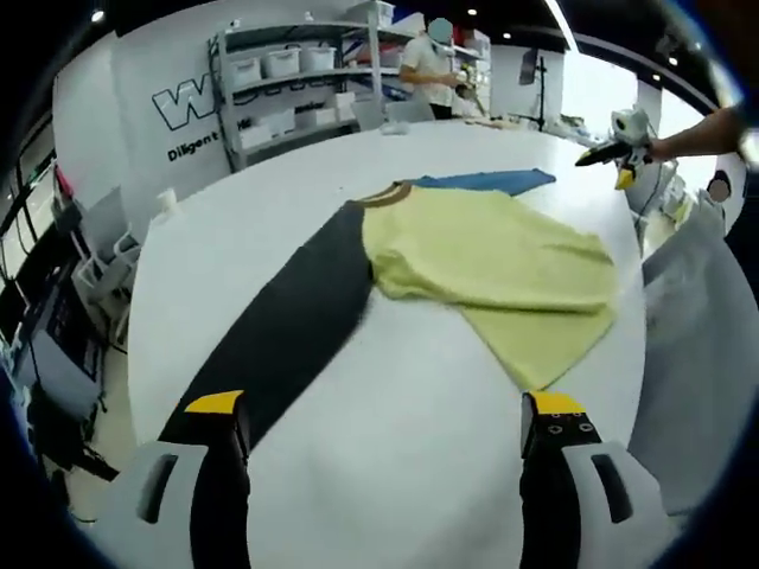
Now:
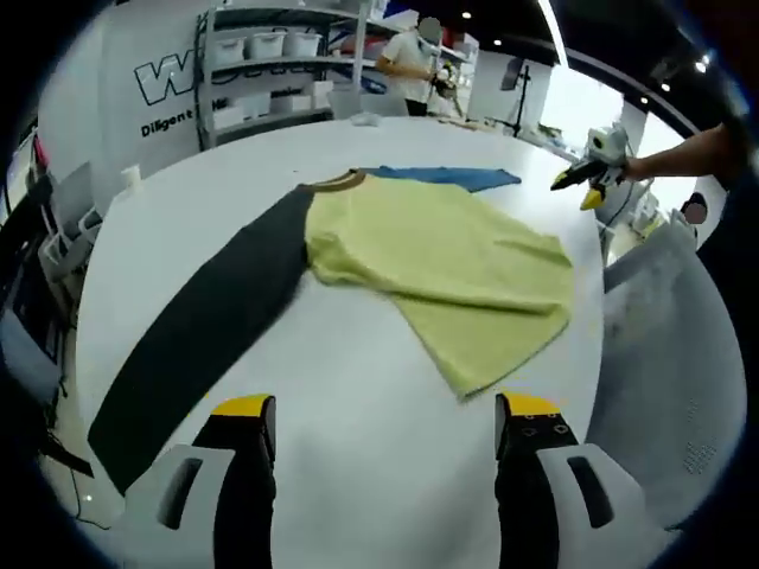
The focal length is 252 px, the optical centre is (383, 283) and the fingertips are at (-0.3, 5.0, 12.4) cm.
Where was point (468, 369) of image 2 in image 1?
[531, 371]
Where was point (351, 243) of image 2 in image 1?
[414, 259]
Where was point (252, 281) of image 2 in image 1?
[320, 301]
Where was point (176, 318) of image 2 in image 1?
[242, 339]
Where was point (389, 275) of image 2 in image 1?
[452, 287]
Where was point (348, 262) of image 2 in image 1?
[413, 277]
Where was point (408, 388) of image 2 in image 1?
[480, 393]
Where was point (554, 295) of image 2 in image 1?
[600, 294]
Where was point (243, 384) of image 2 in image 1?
[318, 402]
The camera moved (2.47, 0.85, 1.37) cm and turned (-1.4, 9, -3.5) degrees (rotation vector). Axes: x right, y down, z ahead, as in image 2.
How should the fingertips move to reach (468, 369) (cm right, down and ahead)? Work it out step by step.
Same point in image 1: (531, 371)
Lens distortion: too large to triangulate
Estimated depth ≈ 18.3 cm
Right of the camera ≈ 6.7 cm
Down from the camera ≈ 6.9 cm
From the fingertips = (right, down, depth) − fingertips = (6.7, 6.9, 18.3) − (-0.3, 5.0, 12.4) = (7.0, 1.9, 5.9) cm
Between the fingers? no
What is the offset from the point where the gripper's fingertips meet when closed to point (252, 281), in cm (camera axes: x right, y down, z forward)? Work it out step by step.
Same point in image 1: (320, 301)
Lens distortion: too large to triangulate
Estimated depth ≈ 21.9 cm
Right of the camera ≈ -12.7 cm
Down from the camera ≈ -0.1 cm
From the fingertips = (right, down, depth) − fingertips = (-12.7, -0.1, 21.9) − (-0.3, 5.0, 12.4) = (-12.4, -5.1, 9.5) cm
Between the fingers? no
